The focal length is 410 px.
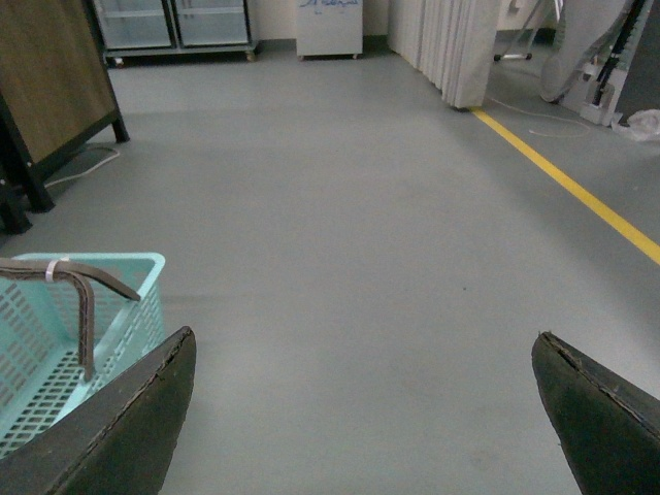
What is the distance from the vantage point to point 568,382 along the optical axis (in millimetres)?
86

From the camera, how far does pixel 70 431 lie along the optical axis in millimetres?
66

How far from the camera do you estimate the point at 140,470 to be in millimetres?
76

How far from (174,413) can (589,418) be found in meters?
0.085

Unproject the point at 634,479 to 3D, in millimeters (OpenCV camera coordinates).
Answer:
(53, 40, 71)

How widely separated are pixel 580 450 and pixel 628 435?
0.014 m

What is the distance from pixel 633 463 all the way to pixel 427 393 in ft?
2.270

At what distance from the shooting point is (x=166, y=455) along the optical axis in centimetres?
8.5

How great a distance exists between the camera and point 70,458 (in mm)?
60

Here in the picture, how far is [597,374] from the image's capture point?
0.080 meters

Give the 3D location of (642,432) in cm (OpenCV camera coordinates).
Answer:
(5.3, 3.1, 6.9)

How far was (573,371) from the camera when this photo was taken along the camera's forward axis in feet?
0.276

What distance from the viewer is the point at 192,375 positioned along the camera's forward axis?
0.097 metres

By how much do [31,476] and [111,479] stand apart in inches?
0.52

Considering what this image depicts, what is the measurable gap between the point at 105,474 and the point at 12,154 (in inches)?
60.58

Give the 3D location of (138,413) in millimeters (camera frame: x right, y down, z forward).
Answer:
(-35, 29, 74)

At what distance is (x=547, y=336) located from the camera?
3.77 inches
